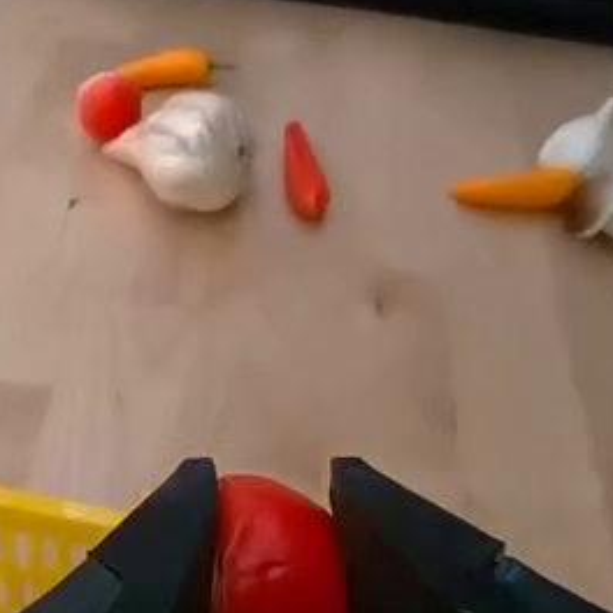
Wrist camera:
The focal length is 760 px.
By true physical size, the smaller of the white garlic bulb at x=189, y=147 and the small round toy vegetable at x=107, y=101 is the small round toy vegetable.
For the small round toy vegetable at x=107, y=101 to end up where the white garlic bulb at x=189, y=147 is, the camera-frame move is 3.6 centimetres right, 3.3 centimetres down and 4.2 centimetres back.
